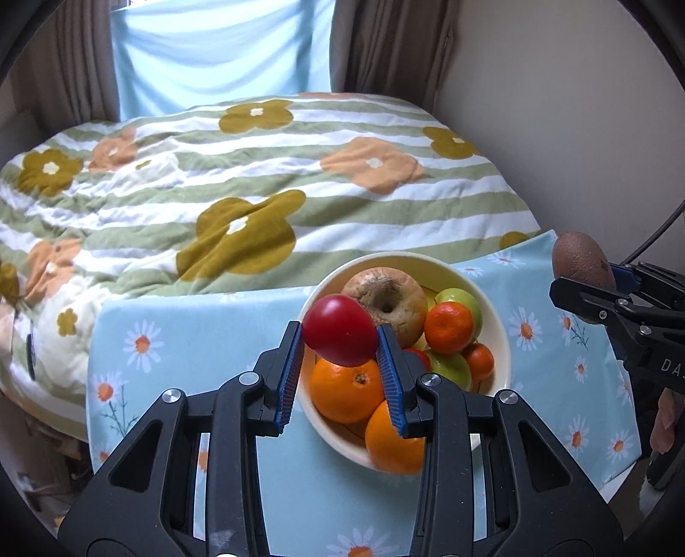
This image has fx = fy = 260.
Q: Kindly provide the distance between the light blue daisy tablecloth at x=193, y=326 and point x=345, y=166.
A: 57.9 centimetres.
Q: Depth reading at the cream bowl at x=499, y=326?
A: 21.9 centimetres.
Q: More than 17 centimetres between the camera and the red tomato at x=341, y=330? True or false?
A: False.
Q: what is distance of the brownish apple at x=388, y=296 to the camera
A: 19.1 centimetres.
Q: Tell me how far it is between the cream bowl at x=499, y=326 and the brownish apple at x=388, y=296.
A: 12.9 centimetres.
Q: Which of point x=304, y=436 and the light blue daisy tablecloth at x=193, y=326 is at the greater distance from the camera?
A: The light blue daisy tablecloth at x=193, y=326.
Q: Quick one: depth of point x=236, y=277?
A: 44.9 centimetres.
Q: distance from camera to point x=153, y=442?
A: 4.7 centimetres.
